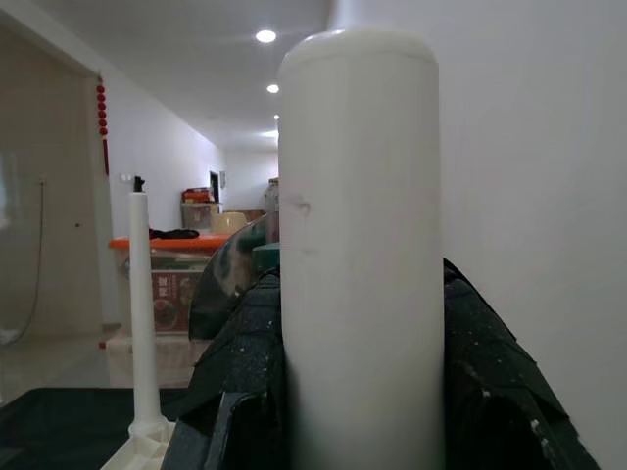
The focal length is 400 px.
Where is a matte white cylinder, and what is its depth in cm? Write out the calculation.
Pixel: (360, 132)
Opposite edges: (281, 252), (440, 249)
Size in the image = √((440 - 281)² + (252 - 249)²) = 159 px
True size ≈ 2.6 cm
Depth = focal length · true size / size in the image = 400 · 2.6 / 159 = 6.5 cm
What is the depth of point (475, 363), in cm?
6.0
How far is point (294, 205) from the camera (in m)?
0.065
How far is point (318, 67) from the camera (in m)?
0.062
